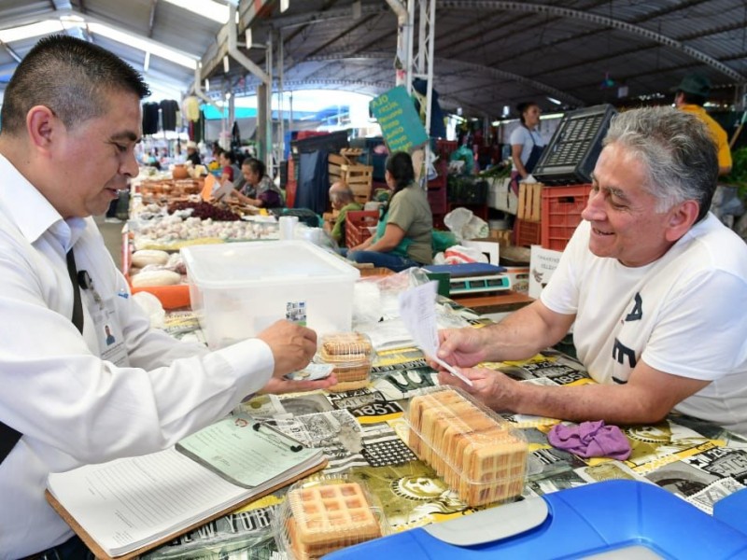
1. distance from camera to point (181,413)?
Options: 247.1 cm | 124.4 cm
124.4 cm
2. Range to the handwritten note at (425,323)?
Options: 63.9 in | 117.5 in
63.9 in
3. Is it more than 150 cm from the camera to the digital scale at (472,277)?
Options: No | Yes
Yes
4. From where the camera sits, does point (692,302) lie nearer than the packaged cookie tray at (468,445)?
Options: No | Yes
No
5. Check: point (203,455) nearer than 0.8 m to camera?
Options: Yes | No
No
